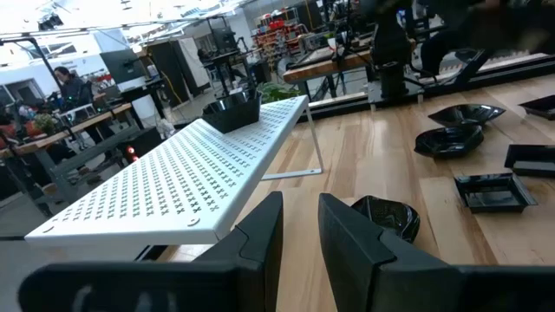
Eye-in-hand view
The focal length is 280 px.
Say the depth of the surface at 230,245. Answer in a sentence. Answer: The surface at 230,245 has a depth from the camera of 65 millimetres.
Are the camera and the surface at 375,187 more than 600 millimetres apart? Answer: No.
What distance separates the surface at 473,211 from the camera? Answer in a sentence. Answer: From where the picture was taken, the surface at 473,211 is about 305 millimetres away.
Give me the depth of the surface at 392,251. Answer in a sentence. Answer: From the look of it, the surface at 392,251 is 63 millimetres from the camera.
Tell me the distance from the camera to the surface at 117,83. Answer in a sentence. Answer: The range from the camera to the surface at 117,83 is 3134 millimetres.
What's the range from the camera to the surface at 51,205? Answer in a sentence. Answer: Along the camera's viewing axis, the surface at 51,205 is 3164 millimetres out.
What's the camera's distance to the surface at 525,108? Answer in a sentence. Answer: The surface at 525,108 sits 451 millimetres from the camera.
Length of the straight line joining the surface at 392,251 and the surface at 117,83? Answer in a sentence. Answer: The actual distance between the surface at 392,251 and the surface at 117,83 is close to 3686 millimetres.
